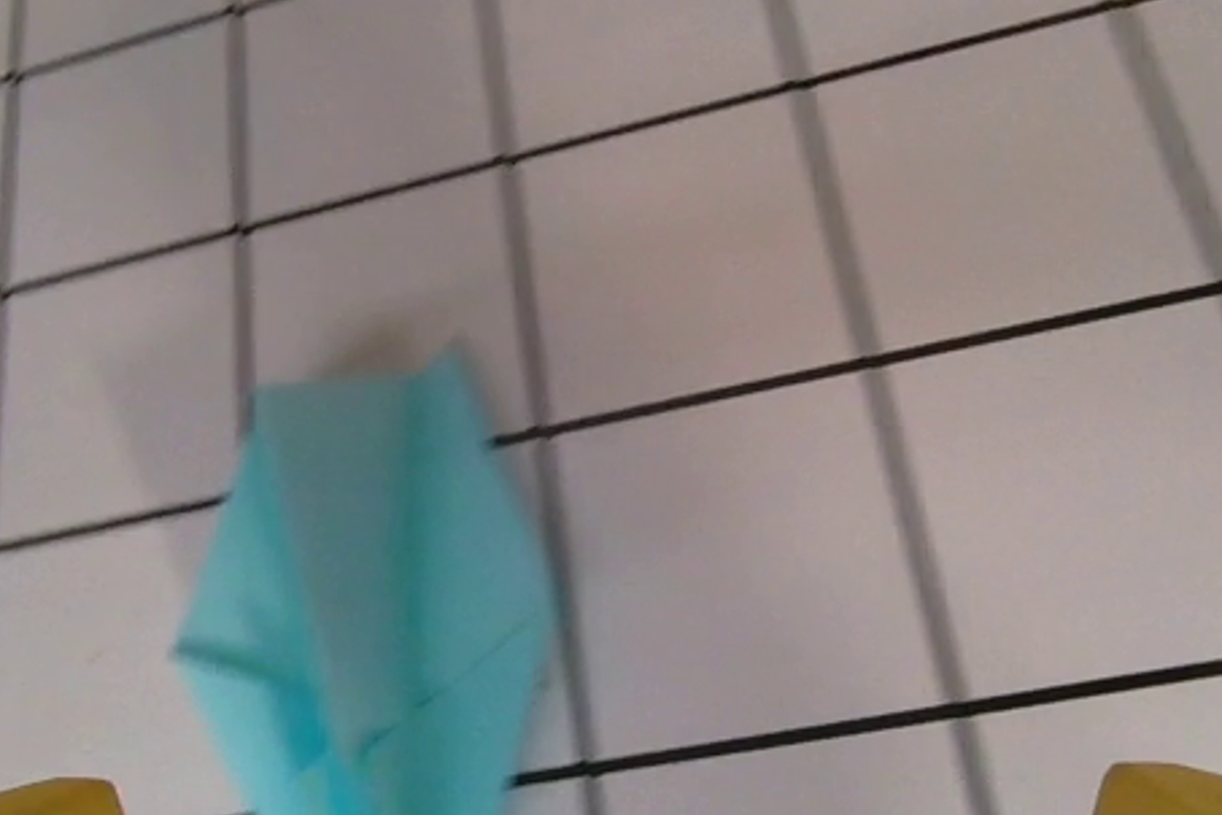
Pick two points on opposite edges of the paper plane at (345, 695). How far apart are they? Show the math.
Physical span ≈ 10.2 cm
Edges: (176, 654), (524, 740)
Span in the image = √((524 - 176)² + (740 - 654)²) = 358 px
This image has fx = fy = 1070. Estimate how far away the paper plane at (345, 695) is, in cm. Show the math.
Distance = focal length × physical span / span in the image = 1070 × 10.2 / 358 = 30.5 cm
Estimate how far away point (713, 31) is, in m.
0.360
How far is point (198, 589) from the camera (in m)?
0.312
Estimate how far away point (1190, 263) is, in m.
0.299
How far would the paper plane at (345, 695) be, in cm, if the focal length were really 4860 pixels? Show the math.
Distance = focal length × physical span / span in the image = 4860 × 10.2 / 358 = 138.5 cm
